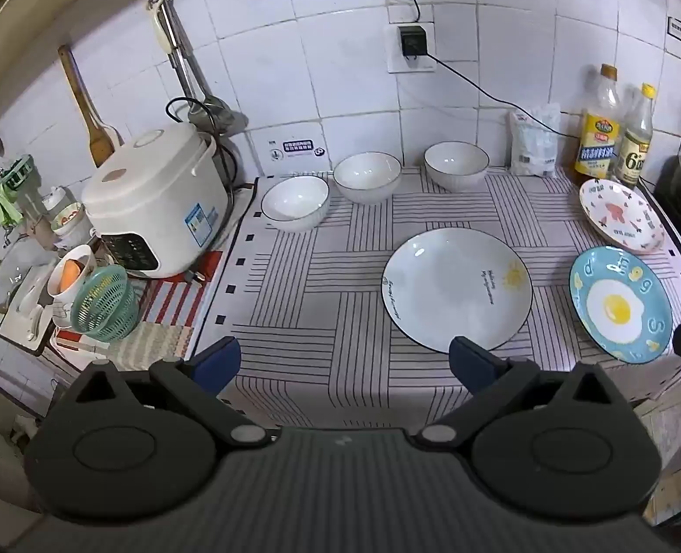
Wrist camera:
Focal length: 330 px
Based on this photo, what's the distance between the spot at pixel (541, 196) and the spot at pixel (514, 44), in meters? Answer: about 0.293 m
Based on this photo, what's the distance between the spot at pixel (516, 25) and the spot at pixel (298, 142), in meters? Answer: about 0.465 m
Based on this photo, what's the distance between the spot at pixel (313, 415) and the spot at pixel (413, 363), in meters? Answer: about 0.156 m
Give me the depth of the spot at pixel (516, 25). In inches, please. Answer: about 14.2 in
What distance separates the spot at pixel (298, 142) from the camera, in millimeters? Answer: about 585 mm
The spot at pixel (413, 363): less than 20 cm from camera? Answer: no
